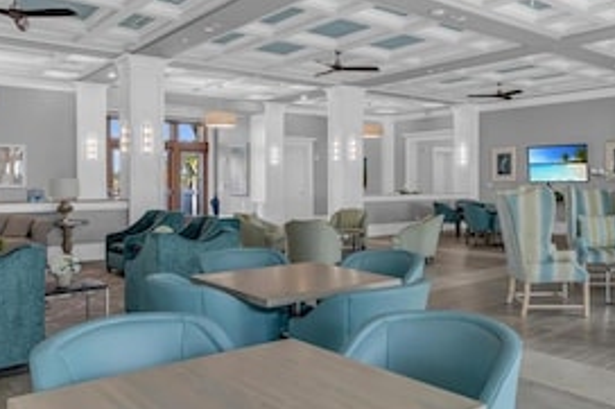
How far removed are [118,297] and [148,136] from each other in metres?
2.99

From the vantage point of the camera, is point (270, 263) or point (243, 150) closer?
point (270, 263)

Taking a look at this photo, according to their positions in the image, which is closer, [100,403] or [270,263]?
[100,403]

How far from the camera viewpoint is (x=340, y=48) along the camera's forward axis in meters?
9.01

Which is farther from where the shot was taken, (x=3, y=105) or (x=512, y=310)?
(x=3, y=105)

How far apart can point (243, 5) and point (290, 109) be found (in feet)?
27.1

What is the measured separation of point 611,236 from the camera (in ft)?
21.7

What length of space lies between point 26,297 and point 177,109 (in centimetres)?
983

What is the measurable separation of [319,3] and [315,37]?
164 cm

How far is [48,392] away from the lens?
1.67 meters

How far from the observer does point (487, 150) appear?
14.2 metres

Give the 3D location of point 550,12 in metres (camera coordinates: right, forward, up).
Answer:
(2.90, 6.96, 2.28)

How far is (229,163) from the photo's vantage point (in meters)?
15.1

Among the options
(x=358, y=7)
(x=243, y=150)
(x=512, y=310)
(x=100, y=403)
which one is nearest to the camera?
(x=100, y=403)

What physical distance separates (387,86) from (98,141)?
5436 mm

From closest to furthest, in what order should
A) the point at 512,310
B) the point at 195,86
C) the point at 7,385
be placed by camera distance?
the point at 7,385 < the point at 512,310 < the point at 195,86

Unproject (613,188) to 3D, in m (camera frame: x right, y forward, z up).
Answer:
(6.05, 11.60, 0.32)

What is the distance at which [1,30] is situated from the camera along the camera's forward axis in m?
7.87

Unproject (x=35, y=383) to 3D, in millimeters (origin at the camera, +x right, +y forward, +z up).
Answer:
(-722, 1797, -476)

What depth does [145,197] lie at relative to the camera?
927 centimetres

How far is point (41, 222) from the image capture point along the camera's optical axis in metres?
8.68

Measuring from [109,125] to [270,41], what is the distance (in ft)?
19.7

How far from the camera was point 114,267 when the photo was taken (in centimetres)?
842
